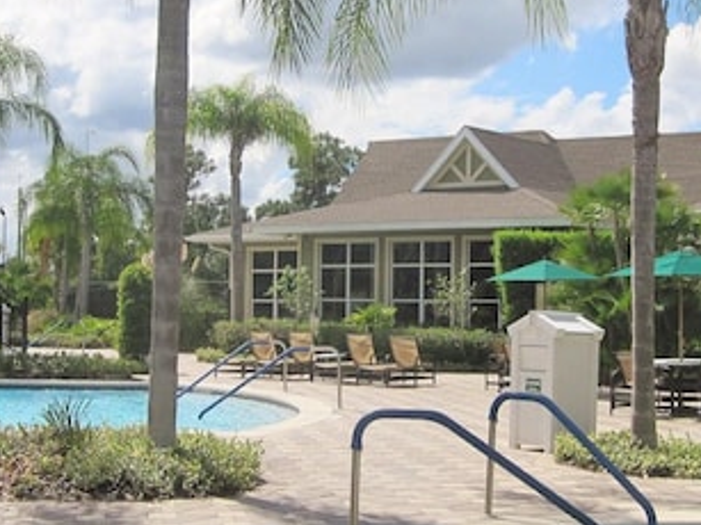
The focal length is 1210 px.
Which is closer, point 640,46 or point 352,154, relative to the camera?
point 640,46

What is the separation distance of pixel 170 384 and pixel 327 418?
233 inches

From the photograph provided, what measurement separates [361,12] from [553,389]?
446 centimetres

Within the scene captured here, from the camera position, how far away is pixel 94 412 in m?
20.3

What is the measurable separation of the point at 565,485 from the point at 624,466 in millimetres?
971

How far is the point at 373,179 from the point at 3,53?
40.5 ft

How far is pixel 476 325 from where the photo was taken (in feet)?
99.5

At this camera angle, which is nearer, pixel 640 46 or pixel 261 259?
pixel 640 46

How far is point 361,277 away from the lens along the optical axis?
32.5 meters

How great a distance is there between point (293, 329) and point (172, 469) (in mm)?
18981

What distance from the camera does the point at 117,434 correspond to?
38.8 ft

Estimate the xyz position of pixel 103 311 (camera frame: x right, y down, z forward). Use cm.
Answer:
(-997, 199, 4932)

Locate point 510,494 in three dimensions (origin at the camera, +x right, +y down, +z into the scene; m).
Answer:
(1.39, 2.01, 10.49)

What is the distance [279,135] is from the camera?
34.9 m

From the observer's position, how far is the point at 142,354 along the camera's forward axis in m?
27.3

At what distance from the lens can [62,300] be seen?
1845 inches

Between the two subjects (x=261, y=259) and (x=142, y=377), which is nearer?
(x=142, y=377)

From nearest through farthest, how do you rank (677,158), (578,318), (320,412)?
(578,318), (320,412), (677,158)

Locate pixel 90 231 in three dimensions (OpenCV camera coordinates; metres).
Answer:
(-9.51, -1.12, 44.62)

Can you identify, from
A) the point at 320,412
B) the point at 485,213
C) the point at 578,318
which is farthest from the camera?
the point at 485,213

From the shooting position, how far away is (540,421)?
43.9 ft

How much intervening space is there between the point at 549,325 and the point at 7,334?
18.1m

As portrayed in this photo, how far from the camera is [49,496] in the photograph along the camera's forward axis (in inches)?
393
